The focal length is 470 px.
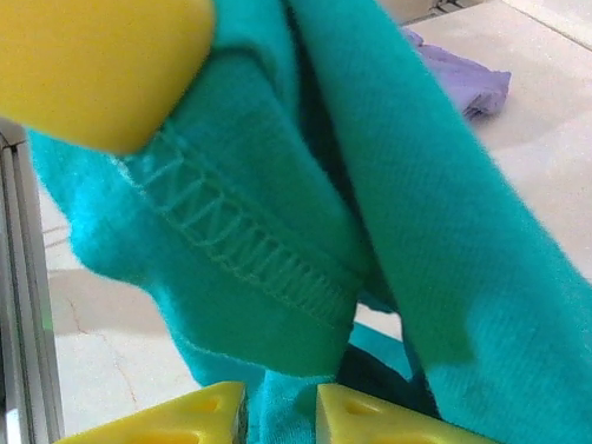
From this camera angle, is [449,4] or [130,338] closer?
[130,338]

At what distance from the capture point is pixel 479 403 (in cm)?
6.8

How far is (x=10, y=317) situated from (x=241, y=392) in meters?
0.399

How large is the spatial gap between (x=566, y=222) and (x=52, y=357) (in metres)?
0.467

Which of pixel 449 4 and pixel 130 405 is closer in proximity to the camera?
pixel 130 405

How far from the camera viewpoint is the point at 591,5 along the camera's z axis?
603mm

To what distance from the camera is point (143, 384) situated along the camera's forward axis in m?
0.348

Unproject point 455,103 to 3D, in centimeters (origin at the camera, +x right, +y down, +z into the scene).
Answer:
(16.5, -12.3, 49.2)

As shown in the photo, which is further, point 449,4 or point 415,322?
point 449,4

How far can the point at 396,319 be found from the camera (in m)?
0.374

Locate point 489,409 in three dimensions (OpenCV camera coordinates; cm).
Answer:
(2.8, 2.7, 6.7)

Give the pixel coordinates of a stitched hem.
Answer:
(243, 251)

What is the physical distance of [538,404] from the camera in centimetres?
6.3

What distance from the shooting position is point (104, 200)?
0.129 feet

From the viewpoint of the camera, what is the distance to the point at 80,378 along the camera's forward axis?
35.3 cm

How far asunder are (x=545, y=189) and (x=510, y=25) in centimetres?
33.0

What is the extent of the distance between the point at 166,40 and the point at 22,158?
61.2 centimetres

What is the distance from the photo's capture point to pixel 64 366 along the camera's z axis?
360 mm
